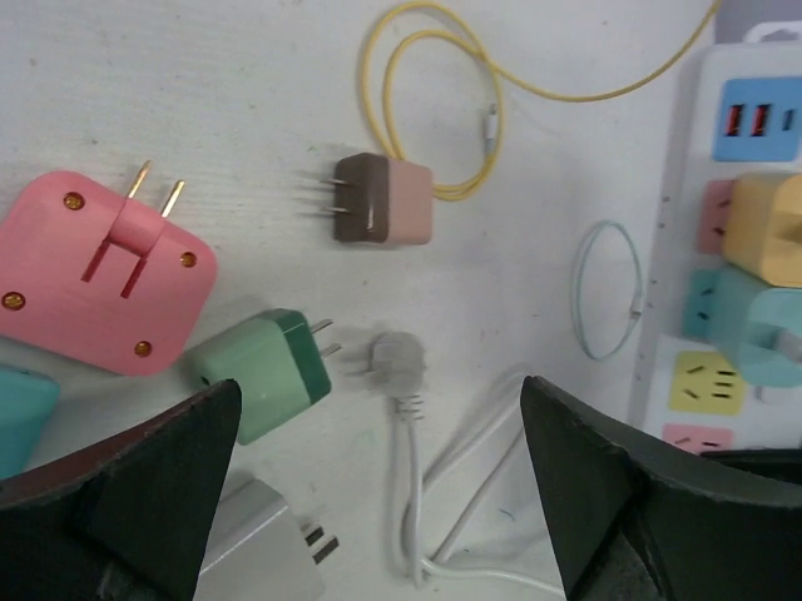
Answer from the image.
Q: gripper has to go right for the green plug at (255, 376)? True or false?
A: False
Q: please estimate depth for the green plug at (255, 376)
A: About 0.188m from the camera.
